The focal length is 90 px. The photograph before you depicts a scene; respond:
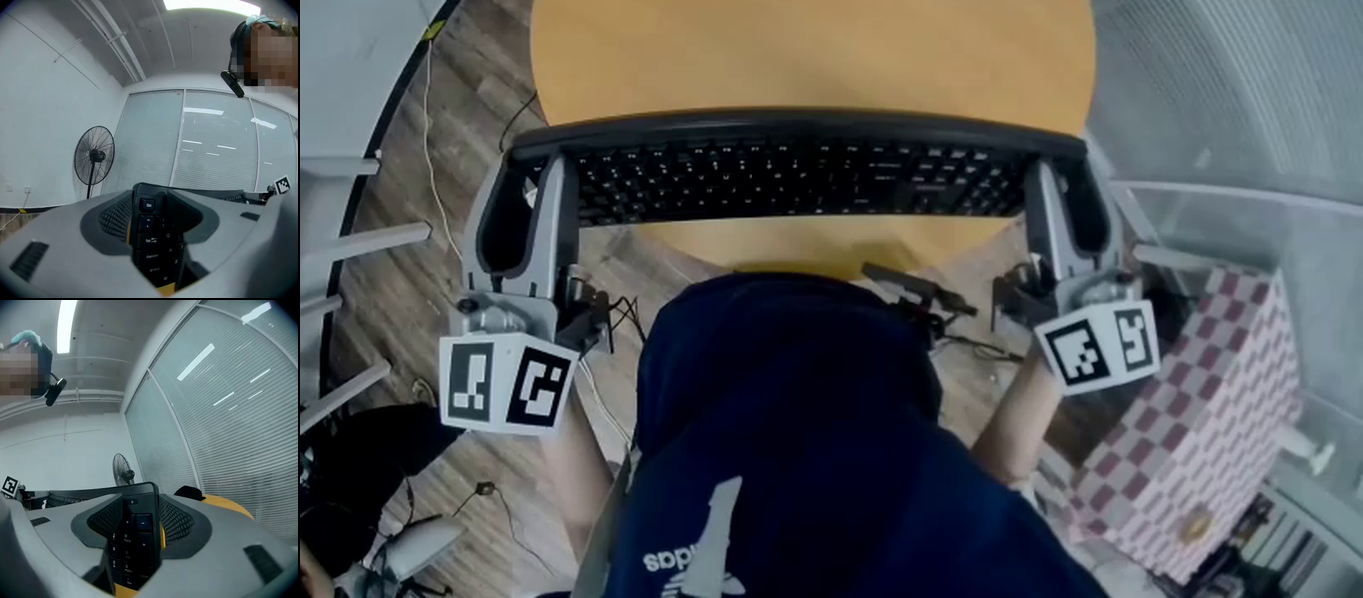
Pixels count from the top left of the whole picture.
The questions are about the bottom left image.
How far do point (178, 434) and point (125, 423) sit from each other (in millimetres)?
1333

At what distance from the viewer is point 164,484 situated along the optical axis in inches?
44.97

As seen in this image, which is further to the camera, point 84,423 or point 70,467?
point 84,423

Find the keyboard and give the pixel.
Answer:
(134, 539)

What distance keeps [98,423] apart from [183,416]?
1741 millimetres

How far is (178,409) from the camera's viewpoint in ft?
2.66

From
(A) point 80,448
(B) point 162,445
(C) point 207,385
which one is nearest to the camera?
(C) point 207,385

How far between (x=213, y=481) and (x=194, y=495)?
21.6cm

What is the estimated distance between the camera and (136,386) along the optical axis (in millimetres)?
1264

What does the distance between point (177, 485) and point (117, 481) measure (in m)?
0.92

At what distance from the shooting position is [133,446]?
172.2 centimetres

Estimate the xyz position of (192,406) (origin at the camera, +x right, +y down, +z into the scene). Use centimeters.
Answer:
(38.2, -36.6, 69.1)

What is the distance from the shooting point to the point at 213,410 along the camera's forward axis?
0.56m

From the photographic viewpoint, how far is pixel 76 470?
1231 mm

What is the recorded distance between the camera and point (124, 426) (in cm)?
193.1

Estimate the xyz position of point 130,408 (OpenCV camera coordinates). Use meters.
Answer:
(-0.367, -0.804, 1.627)

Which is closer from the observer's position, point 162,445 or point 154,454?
point 162,445

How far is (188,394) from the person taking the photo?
0.69 m
